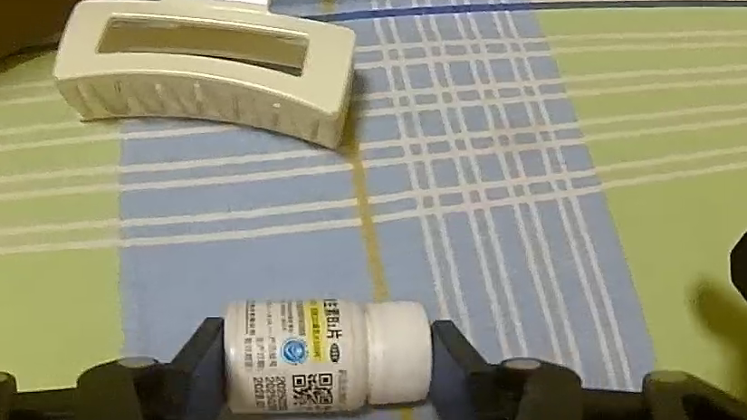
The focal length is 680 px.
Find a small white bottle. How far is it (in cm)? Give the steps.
Position in the image: (292, 353)
Endpoints: (327, 298), (328, 412)
Apparent span = sqrt((328 - 327)^2 + (412 - 298)^2) = 114 px
True span: about 2.5 cm
Depth = focal length * true span / apparent span = 680 * 2.5 / 114 = 14.9 cm
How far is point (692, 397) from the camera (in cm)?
8.1
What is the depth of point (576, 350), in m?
0.171
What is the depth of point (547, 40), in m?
0.221
